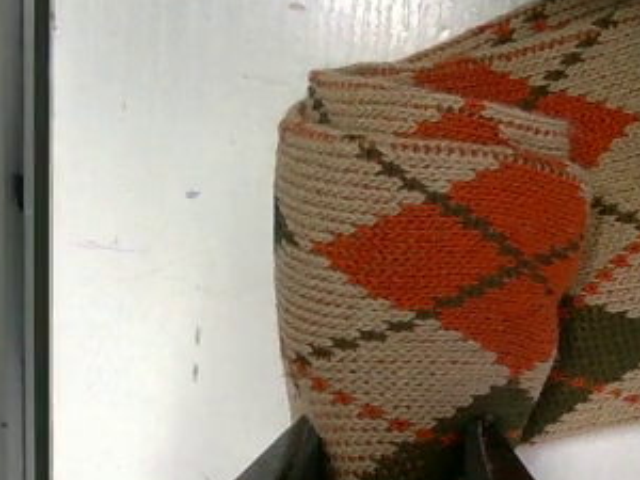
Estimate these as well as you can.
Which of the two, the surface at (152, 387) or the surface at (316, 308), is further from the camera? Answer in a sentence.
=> Of the surface at (152, 387) and the surface at (316, 308), the one sitting further away is the surface at (152, 387).
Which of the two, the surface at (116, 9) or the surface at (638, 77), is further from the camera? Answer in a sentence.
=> Of the surface at (116, 9) and the surface at (638, 77), the one sitting further away is the surface at (116, 9).
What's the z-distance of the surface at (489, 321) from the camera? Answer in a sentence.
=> The surface at (489, 321) sits 122 mm from the camera.
